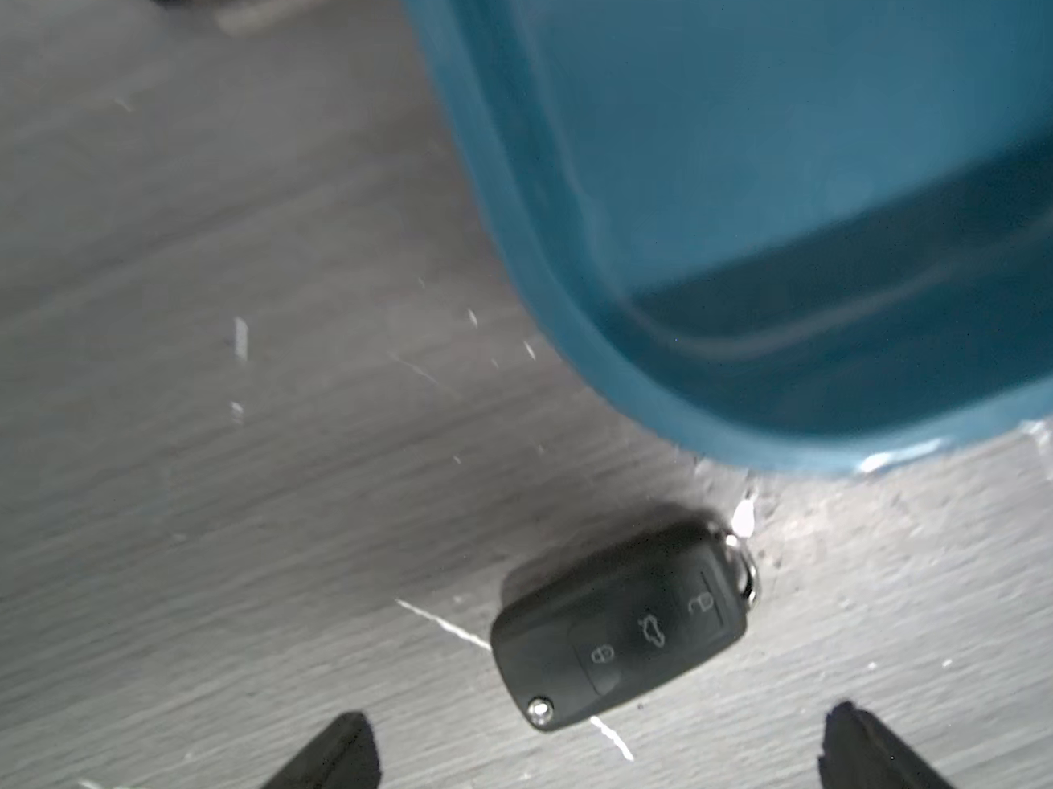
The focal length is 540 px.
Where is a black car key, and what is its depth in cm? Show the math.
Position in the image: (652, 606)
Opposite edges: (504, 681), (750, 558)
Apparent size = sqrt((750 - 504)**2 + (681 - 558)**2) = 275 px
True size ~ 6.9 cm
Depth = focal length * true size / apparent size = 540 * 6.9 / 275 = 13.5 cm
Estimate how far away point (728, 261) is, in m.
0.132
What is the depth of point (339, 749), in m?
0.086
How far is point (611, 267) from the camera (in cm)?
13.1
